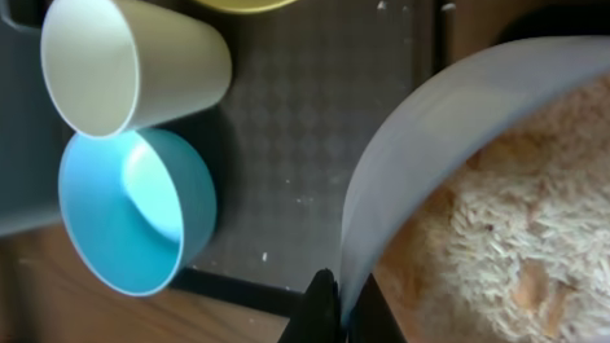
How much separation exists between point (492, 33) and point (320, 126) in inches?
4.26

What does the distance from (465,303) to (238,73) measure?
198 millimetres

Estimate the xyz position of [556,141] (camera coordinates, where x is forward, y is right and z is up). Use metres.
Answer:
(0.132, 0.083, 0.010)

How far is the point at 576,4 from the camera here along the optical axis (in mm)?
176

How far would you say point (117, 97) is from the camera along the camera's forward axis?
260mm

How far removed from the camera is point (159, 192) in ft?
1.091

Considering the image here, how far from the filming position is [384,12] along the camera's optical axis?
220mm

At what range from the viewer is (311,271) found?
0.279 metres

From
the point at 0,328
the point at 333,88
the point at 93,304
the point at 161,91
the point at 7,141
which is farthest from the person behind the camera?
the point at 0,328

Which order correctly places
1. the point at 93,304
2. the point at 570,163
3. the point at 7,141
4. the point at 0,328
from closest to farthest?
the point at 570,163 < the point at 7,141 < the point at 93,304 < the point at 0,328

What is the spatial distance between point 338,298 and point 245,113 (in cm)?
21.3

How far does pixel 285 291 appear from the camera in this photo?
0.294 m

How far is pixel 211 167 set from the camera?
0.304 meters

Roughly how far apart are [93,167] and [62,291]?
0.612 feet

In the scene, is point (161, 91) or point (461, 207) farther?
point (161, 91)

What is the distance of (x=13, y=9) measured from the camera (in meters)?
0.340

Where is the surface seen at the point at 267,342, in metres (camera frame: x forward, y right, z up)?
(0.315, -0.026, -0.125)

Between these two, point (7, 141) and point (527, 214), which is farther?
point (7, 141)

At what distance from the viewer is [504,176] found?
0.457 feet

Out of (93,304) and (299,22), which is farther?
(93,304)

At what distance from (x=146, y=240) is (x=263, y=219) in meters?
0.111

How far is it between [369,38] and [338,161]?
0.241 feet

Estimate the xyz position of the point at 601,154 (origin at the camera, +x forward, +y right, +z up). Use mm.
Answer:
(129, 97, 5)
